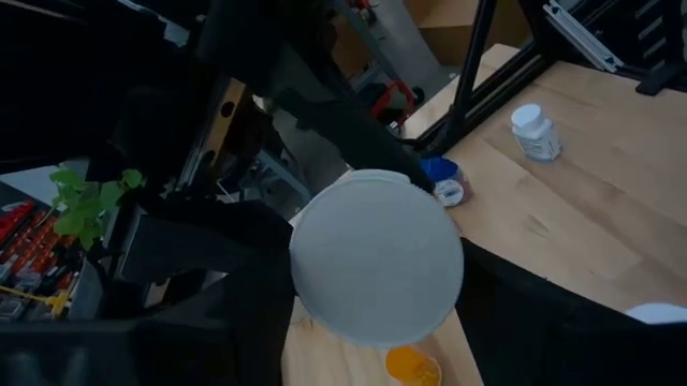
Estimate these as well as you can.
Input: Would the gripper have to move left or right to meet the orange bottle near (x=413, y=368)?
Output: I'd say right.
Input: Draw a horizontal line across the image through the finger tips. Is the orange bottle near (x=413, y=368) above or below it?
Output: The orange bottle near (x=413, y=368) appears below the finger tips in the image.
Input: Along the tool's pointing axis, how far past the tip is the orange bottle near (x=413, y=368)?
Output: The orange bottle near (x=413, y=368) is 21.3 cm ahead.
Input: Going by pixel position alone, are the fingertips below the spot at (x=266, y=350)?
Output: No.
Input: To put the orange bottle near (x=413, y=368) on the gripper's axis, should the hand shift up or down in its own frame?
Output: The gripper should go down.
